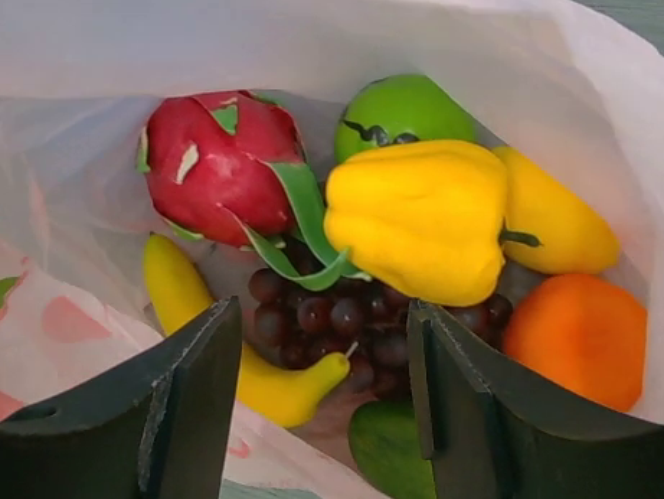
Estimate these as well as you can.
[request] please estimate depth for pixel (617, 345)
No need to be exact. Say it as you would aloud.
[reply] Two hundred sixty-six millimetres.
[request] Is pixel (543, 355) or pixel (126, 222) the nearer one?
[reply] Pixel (543, 355).
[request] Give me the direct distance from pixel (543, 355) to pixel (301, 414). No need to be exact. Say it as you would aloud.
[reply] One hundred twenty-eight millimetres.
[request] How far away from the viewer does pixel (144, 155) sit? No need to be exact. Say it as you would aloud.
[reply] Three hundred twenty-one millimetres.
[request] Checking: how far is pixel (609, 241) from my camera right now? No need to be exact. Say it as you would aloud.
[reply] Two hundred seventy-nine millimetres.
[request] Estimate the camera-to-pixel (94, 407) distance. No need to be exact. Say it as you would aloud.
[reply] Seventy-five millimetres.
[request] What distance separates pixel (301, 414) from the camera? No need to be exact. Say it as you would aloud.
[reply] Three hundred two millimetres.
